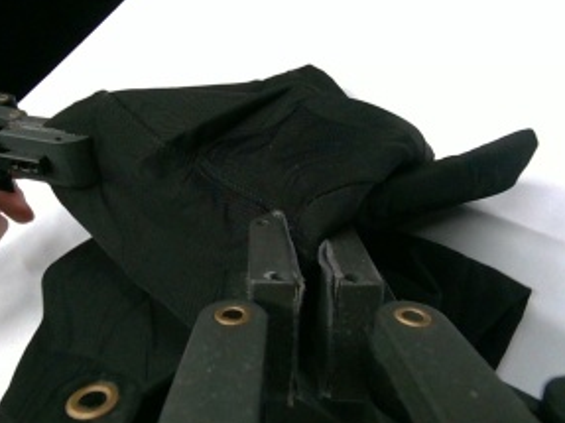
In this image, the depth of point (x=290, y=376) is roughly 7.9 centimetres.
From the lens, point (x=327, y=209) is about 10.0 centimetres away.
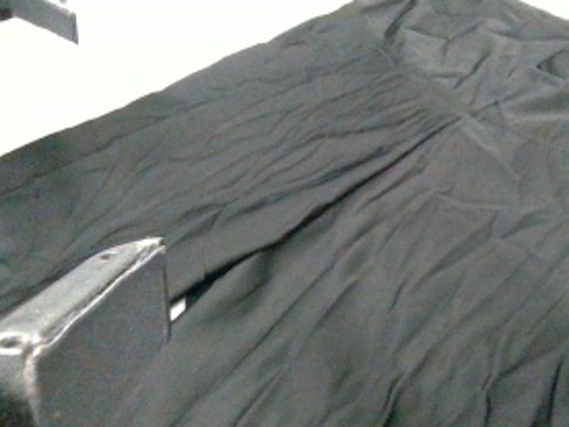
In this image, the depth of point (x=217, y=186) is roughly 26.5 centimetres.
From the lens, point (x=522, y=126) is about 24.0 centimetres away.
